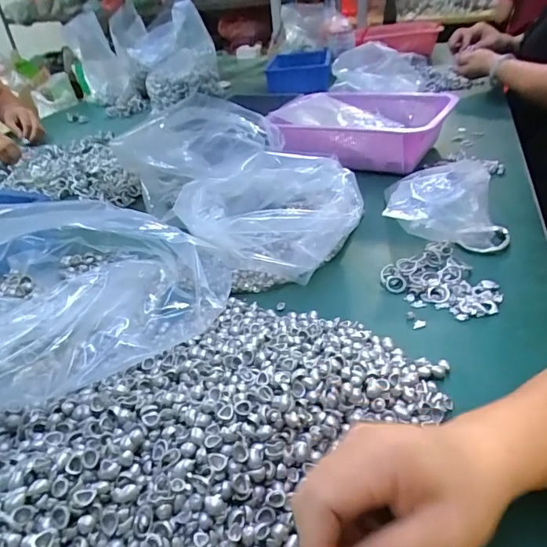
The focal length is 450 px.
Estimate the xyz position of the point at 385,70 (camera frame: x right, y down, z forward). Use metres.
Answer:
(0.206, -0.374, 0.830)

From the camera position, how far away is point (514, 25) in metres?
1.480

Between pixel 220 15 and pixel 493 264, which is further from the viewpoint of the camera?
pixel 220 15

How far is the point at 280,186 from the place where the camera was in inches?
23.31

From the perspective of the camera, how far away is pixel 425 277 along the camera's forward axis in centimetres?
47.9

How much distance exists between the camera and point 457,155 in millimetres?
709

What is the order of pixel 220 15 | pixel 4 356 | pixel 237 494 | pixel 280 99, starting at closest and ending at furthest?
pixel 237 494 → pixel 4 356 → pixel 280 99 → pixel 220 15

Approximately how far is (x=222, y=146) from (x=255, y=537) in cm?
54.5

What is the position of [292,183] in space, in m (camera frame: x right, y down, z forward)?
(0.025, -0.118, 0.591)

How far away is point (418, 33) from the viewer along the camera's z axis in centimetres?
117.9

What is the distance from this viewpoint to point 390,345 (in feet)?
1.309

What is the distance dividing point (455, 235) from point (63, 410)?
438mm

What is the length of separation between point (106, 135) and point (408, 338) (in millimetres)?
925

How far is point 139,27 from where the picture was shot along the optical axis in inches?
53.22

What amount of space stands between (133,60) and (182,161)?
29.77 inches

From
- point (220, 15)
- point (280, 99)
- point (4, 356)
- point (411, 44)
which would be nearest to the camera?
point (4, 356)

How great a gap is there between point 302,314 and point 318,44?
45.57 inches

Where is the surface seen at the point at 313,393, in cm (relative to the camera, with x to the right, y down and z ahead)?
(3.0, 9.2, 34.2)

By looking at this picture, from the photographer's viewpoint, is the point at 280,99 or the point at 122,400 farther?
the point at 280,99

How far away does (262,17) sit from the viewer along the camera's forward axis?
216.4 cm

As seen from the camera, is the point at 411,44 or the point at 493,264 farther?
the point at 411,44

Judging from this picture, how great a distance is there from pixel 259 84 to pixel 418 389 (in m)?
1.195

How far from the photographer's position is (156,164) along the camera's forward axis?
0.645m
